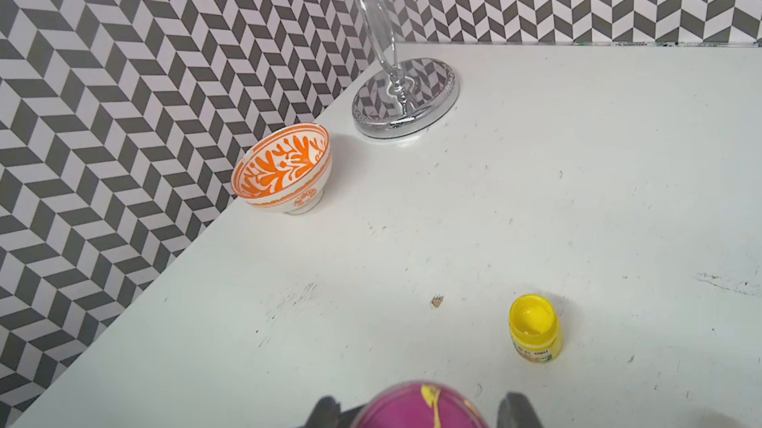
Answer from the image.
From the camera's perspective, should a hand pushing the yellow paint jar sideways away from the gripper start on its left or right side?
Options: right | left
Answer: left
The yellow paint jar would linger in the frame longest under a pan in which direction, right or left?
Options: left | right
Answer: right
